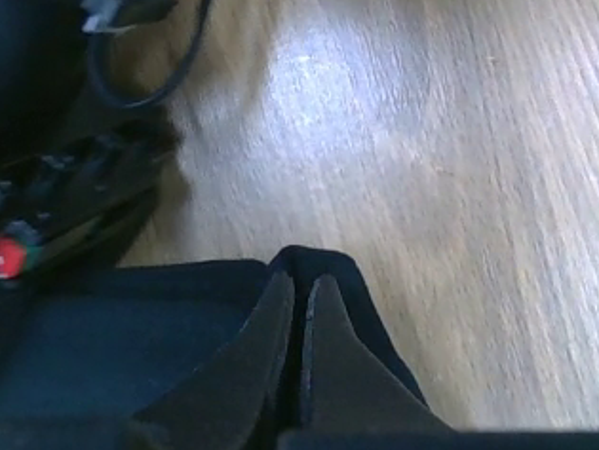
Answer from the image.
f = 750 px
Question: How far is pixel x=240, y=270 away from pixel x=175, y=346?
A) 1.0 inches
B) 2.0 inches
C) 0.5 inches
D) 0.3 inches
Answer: A)

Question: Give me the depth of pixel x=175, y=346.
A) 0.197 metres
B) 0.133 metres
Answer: A)

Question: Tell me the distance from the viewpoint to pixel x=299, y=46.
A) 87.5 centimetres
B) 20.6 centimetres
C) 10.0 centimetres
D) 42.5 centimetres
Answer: B)

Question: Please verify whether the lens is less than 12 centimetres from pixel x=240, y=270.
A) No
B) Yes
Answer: A)

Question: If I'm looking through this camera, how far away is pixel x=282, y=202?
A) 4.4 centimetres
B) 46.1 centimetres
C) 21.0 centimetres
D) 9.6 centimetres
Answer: C)

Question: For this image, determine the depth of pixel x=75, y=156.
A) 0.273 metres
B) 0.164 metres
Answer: B)

